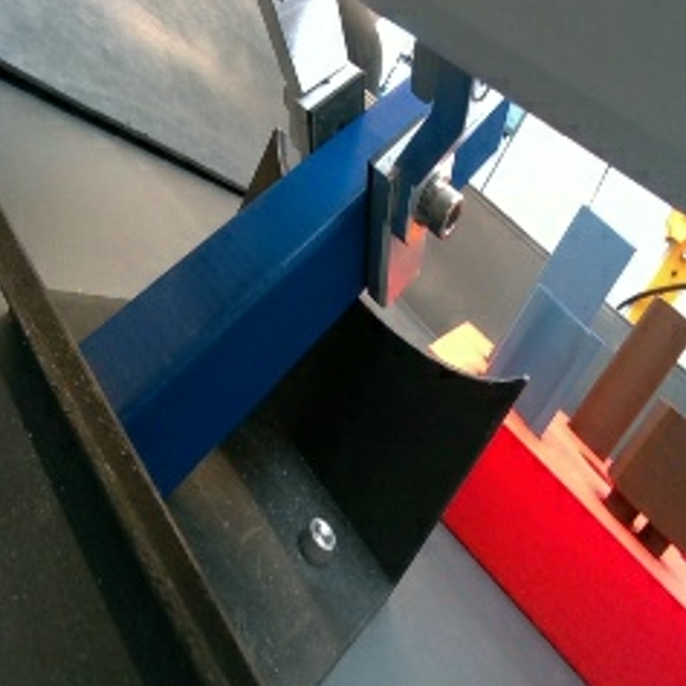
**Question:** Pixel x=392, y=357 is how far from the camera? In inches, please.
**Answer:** about 6.1 inches

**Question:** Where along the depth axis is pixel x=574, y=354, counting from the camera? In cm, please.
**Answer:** about 23.5 centimeters

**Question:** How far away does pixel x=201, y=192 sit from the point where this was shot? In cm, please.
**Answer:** about 35.0 centimeters

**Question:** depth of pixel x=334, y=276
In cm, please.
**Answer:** about 12.8 centimeters

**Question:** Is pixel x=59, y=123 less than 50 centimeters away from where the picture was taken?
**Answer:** yes

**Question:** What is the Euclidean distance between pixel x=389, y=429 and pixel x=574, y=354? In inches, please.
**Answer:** about 5.2 inches

